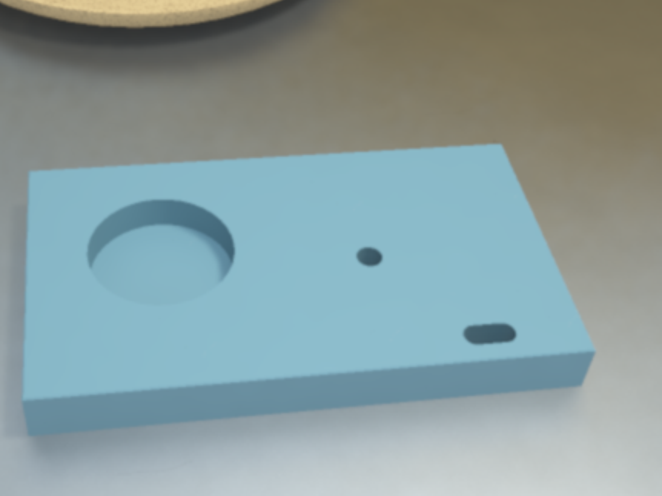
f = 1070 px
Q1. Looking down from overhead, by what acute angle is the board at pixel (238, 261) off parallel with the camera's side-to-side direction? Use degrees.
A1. 10 deg

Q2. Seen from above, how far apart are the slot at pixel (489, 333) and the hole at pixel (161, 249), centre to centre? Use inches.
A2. 4 inches

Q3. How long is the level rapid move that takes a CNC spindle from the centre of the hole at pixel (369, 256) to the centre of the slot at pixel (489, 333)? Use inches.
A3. 2 inches

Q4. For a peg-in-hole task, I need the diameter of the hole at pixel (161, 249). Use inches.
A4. 2 inches

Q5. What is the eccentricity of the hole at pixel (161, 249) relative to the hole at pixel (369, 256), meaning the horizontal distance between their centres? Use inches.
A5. 3 inches

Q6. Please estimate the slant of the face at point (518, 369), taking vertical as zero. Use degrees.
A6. 0 deg

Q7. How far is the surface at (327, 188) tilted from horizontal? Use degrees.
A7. 0 deg

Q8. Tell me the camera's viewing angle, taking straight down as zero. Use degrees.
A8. 45 deg

